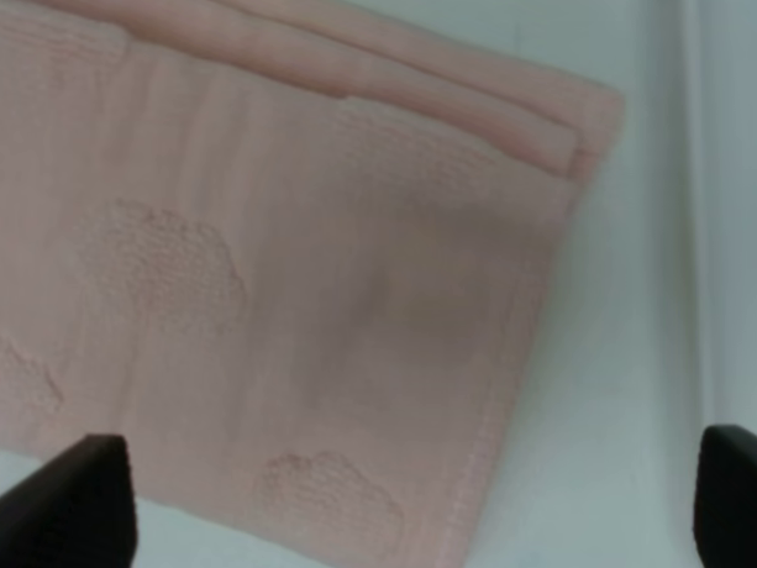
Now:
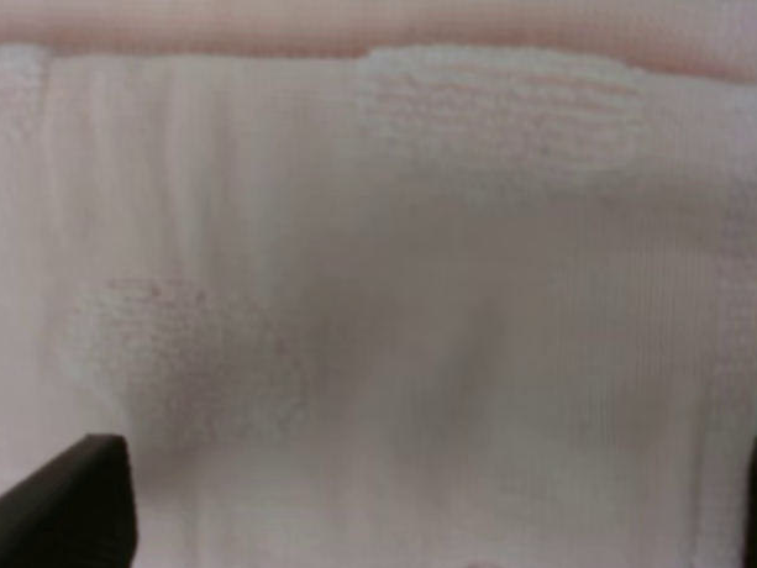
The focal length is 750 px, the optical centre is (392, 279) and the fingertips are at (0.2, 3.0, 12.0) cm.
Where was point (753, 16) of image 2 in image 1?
[566, 139]
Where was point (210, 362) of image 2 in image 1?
[178, 275]
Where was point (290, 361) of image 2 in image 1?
[238, 284]
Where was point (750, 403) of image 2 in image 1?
[521, 367]
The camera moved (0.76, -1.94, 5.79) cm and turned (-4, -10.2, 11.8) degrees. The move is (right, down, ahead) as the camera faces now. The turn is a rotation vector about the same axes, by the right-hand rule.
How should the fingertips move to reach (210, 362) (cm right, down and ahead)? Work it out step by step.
Same point in image 1: (178, 275)
Lens distortion: small
Corrected for the turn = (178, 275) rotated by (4, 10.2, -11.8) degrees = (314, 253)
Shift in y = 253 - 362 = -109 px
Pixels from centre = 253 - 279 = -26 px
Depth = (focal length * move down - pixels from centre * move ahead) / shift = (750 * (-1.94) - (-26) * 5.79) / (-109) = (-1455 - (-150.54)) / (-109) = -1304.46 / (-109) = 12.0 cm
Right of the camera = (x - centre x) * depth / focal length = (210 - 392) * 12.0 / 750 = -2.9 cm
Down from the camera = (y - centre y) * depth / focal length = (362 - 279) * 12.0 / 750 = 1.3 cm
Offset = (right, down, depth) - fingertips = (-2.9, 1.3, 12.0) - (0.2, 3.0, 12.0) = (-3.1, -1.7, 0.0) cm
Between the fingers? maybe
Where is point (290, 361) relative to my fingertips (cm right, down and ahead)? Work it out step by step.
Same point in image 1: (238, 284)
Lens distortion: small
Corrected for the turn = (238, 284) rotated by (4, 10.2, -11.8) degrees = (372, 249)
Shift in y = 249 - 361 = -112 px
Pixels from centre = 249 - 279 = -30 px
Depth = (focal length * move down - pixels from centre * move ahead) / shift = (750 * (-1.94) - (-30) * 5.79) / (-112) = (-1455 - (-173.7)) / (-112) = -1281.3 / (-112) = 11.4 cm
Right of the camera = (x - centre x) * depth / focal length = (290 - 392) * 11.4 / 750 = -1.6 cm
Down from the camera = (y - centre y) * depth / focal length = (361 - 279) * 11.4 / 750 = 1.2 cm
Offset = (right, down, depth) - fingertips = (-1.6, 1.2, 11.4) - (0.2, 3.0, 12.0) = (-1.8, -1.8, -0.6) cm
Between the fingers? maybe
